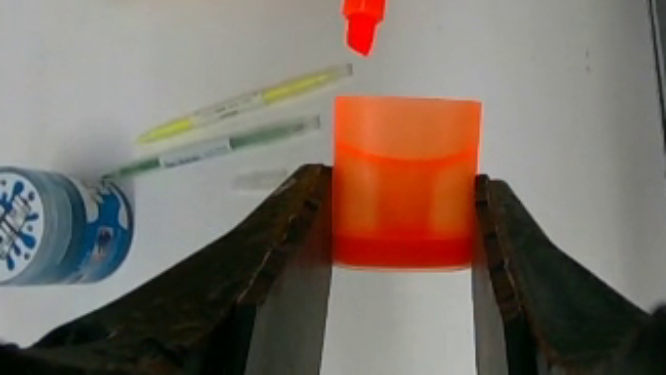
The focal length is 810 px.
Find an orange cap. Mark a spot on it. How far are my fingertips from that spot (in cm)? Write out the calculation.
Where the fingertips would meet: at (401, 193), depth ~ 14.9 cm
Orange cap: at (404, 152), depth ~ 14.0 cm
Forward = object depth - fingertip depth = 14.0 - 14.9 = -0.9 cm
Right of the fingertips ~ 0.1 cm
Down from the fingertips ~ -0.8 cm
Distance = sqrt(forward**2 + right**2 + down**2) = sqrt((-0.9)**2 + 0.1**2 + (-0.8)**2) = 1.2 cm
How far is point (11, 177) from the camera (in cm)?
43.0
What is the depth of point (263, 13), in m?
0.483
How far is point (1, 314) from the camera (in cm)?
49.8
